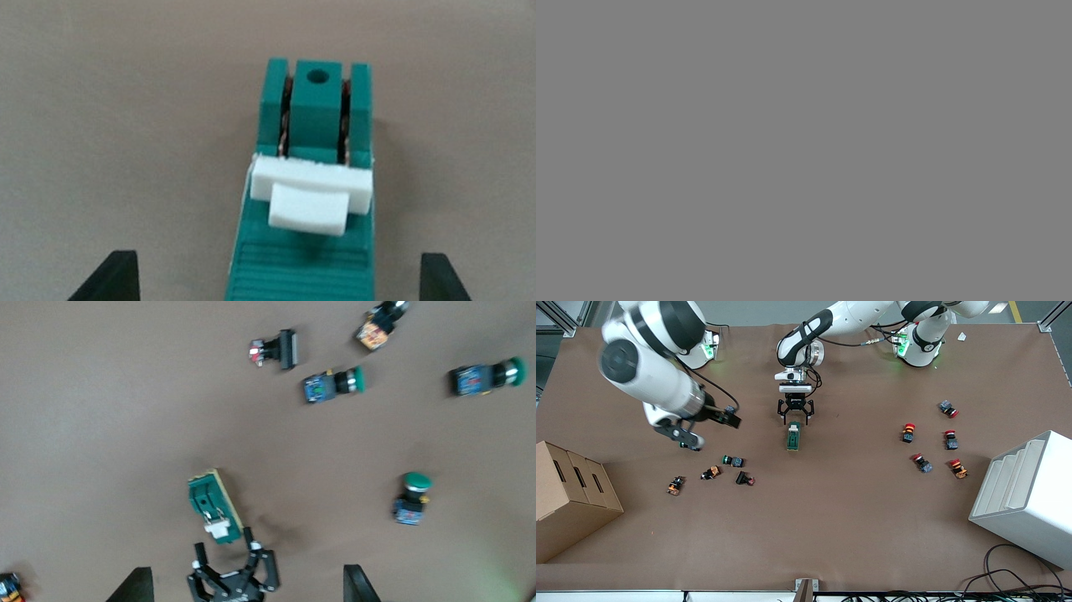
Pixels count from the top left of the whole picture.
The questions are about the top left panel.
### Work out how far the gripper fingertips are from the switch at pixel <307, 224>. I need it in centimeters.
approx. 3.3cm

